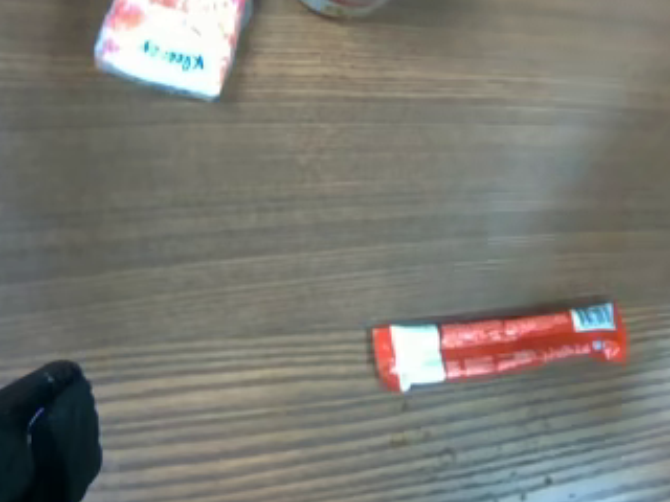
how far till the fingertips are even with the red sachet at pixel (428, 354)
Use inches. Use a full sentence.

The remaining forward travel before the fingers are even with the red sachet at pixel (428, 354) is 7.8 inches.

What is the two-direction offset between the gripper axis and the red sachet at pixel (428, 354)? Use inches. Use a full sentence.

Aligning the claw with the red sachet at pixel (428, 354) in the gripper's own frame takes 0.1 inches right and 6.8 inches down.

